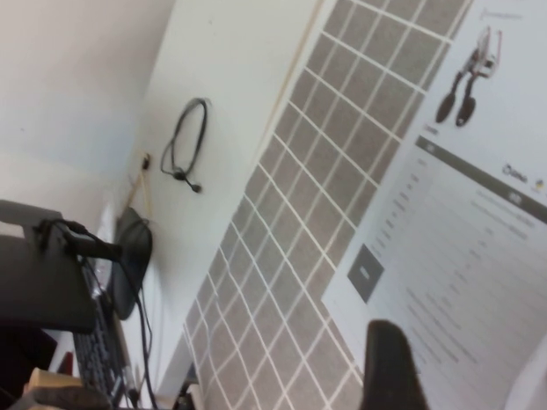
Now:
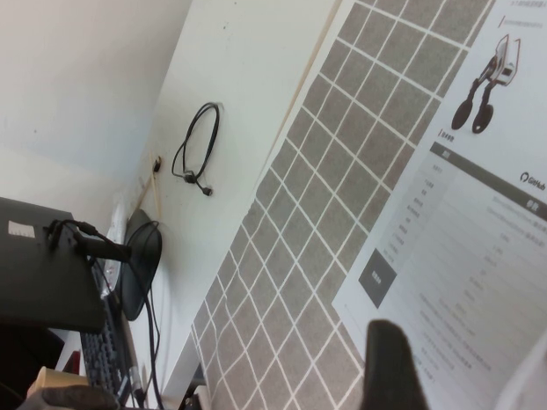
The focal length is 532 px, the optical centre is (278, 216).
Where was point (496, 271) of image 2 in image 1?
[481, 264]
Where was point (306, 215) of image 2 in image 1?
[295, 211]
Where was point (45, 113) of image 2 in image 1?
[32, 112]
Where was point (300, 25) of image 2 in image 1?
[285, 19]
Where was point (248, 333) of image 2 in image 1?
[239, 331]
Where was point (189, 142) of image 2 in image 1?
[178, 139]
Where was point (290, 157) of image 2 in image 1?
[278, 152]
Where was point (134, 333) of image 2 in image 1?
[126, 332]
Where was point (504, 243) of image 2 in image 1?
[488, 236]
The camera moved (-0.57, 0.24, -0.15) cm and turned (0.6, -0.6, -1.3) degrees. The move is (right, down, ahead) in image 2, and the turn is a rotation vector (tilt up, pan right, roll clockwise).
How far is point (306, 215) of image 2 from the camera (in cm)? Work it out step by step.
In image 1: (295, 211)
Lens distortion: small
Corrected for the turn = (295, 211) rotated by (-0.6, 0.6, 1.3) degrees = (301, 217)
Parallax in x = 301 - 306 = -5 px, too small to triangulate
Estimated depth ≈ 52.2 cm
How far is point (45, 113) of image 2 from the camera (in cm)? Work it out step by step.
In image 1: (32, 112)
Lens distortion: small
Corrected for the turn = (32, 112) rotated by (-0.6, 0.6, 1.3) degrees = (42, 113)
Parallax in x = 42 - 45 = -3 px, too small to triangulate
Estimated depth ≈ 119.4 cm
